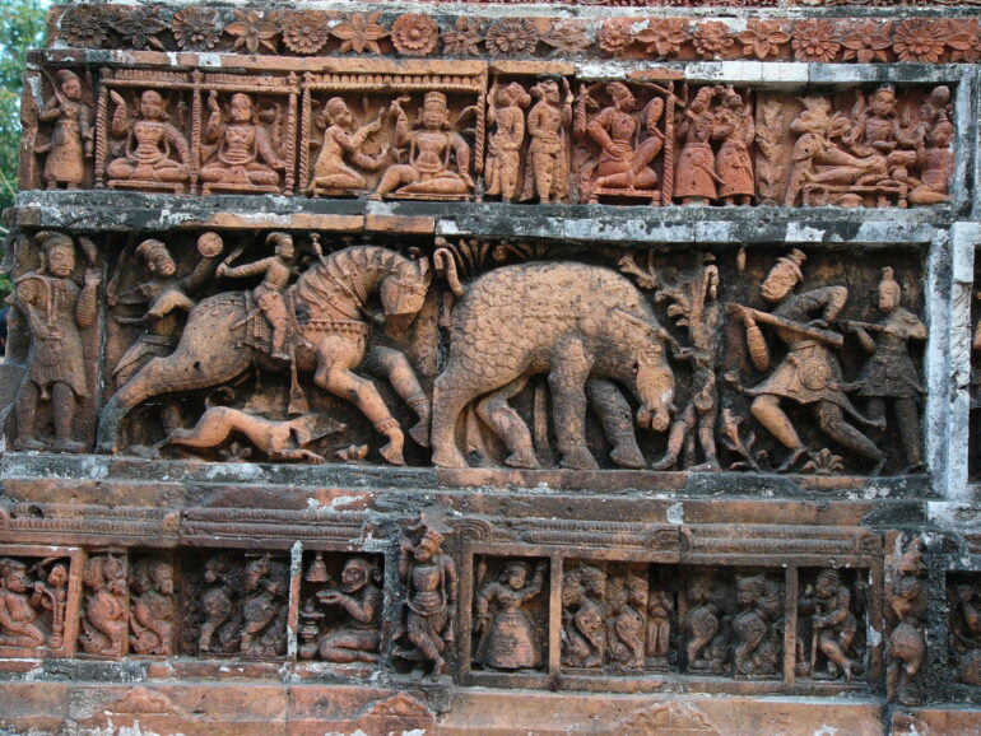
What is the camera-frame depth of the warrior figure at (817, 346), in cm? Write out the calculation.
Edge pixels: (797, 249), (852, 452)
Real size across the line of sight: about 32.1 cm
Size in pixels = sqrt((852 - 797)^2 + (452 - 249)^2) = 210 px
Focal length: about 1840 px
Distance = focal length * real size / size in pixels = 1840 * 32.1 / 210 = 281.3 cm
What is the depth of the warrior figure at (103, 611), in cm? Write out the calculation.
Edge pixels: (107, 554), (103, 656)
Real size across the line of sight: about 15.6 cm
Size in pixels = sqrt((107 - 103)^2 + (656 - 554)^2) = 102 px
Distance = focal length * real size / size in pixels = 1840 * 15.6 / 102 = 281.4 cm
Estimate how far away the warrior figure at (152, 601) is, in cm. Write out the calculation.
Edge pixels: (153, 557), (150, 655)
Real size across the line of sight: about 14.8 cm
Size in pixels = sqrt((153 - 150)^2 + (655 - 557)^2) = 98 px
Distance = focal length * real size / size in pixels = 1840 * 14.8 / 98 = 277.9 cm
